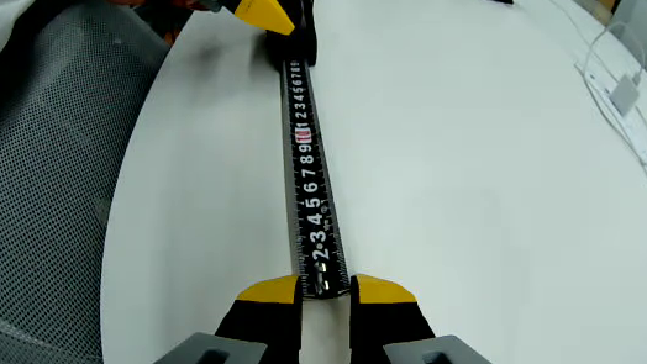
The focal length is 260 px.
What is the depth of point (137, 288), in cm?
12.3
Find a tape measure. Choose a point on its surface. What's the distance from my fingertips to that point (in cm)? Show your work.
Where the fingertips would meet: pixel (334, 265), depth ≈ 12.5 cm
Tape measure: pixel (321, 269), depth ≈ 11.3 cm
Forward = object depth - fingertip depth = 11.3 - 12.5 = -1.2 cm
Right of the fingertips ≈ -0.6 cm
Down from the fingertips ≈ -0.4 cm
Total distance = √(forward² + right² + down²) = √((-1.2)² + (-0.6)² + (-0.4)²) = 1.4 cm
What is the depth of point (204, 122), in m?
0.20
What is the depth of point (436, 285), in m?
0.12
